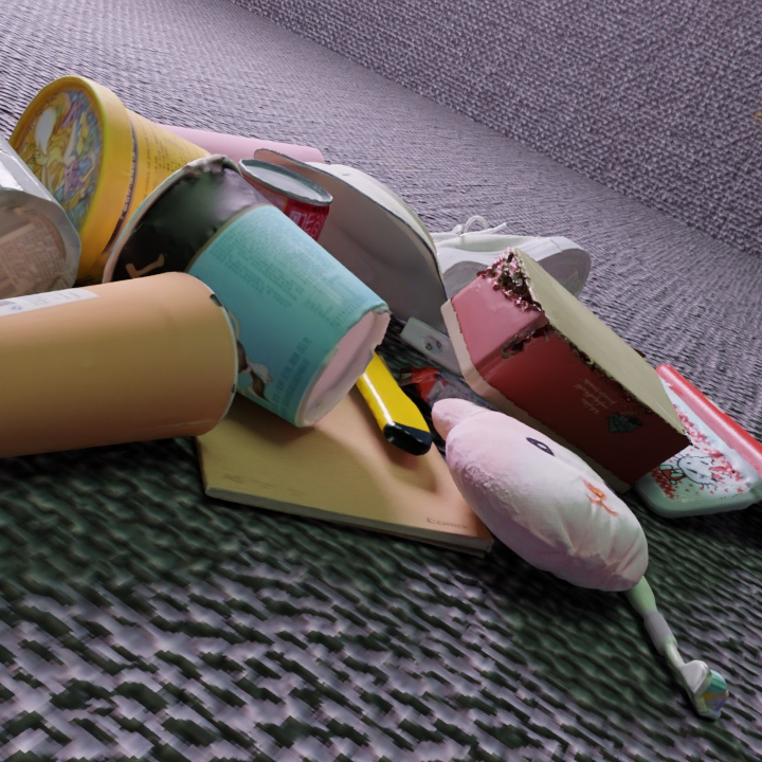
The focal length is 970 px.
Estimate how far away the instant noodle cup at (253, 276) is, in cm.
50.8
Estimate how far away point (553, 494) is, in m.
0.492
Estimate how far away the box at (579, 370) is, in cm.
61.2
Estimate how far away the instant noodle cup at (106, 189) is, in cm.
57.9
